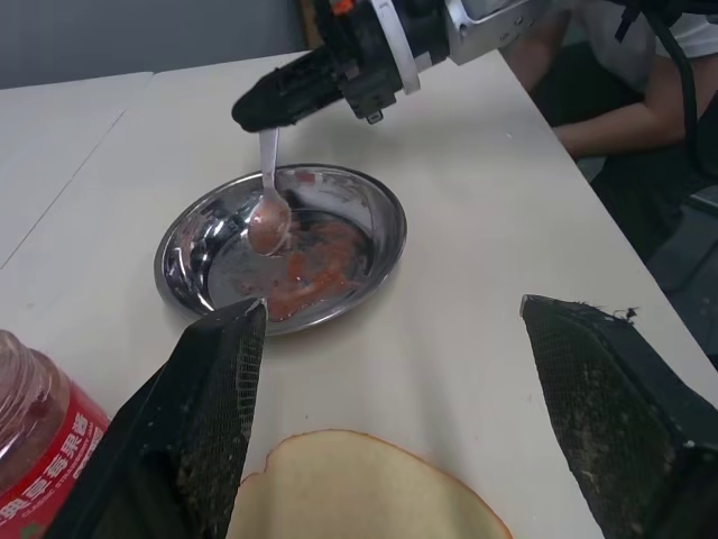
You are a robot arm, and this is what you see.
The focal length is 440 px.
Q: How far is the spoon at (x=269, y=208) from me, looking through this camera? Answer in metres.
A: I'd say 0.279 metres.
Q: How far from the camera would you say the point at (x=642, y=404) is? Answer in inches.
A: Maybe 2.5 inches.
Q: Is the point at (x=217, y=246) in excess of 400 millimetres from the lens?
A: nope
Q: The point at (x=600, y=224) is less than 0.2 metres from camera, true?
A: nope
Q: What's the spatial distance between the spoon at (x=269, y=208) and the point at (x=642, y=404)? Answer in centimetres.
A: I get 24.4 centimetres.
